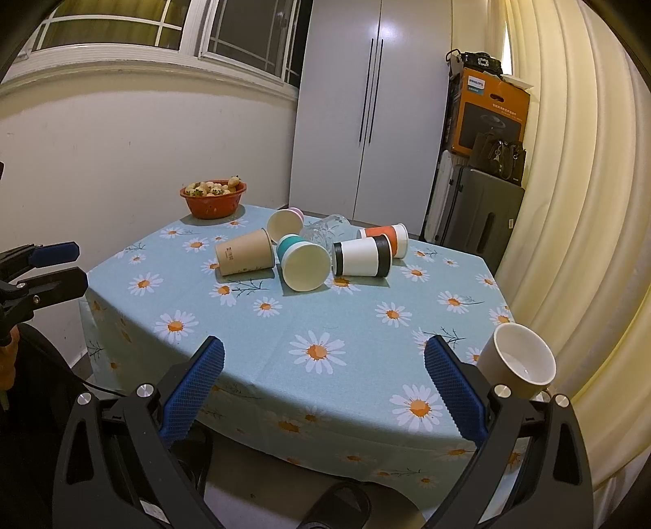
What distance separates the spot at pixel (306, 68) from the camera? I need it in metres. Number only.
1.324
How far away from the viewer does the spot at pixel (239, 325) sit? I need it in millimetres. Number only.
301
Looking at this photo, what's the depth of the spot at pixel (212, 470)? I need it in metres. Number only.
0.405
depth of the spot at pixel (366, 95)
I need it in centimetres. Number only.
133.6
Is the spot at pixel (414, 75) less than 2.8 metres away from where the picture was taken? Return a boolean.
true
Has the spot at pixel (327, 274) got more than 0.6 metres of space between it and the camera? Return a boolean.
false
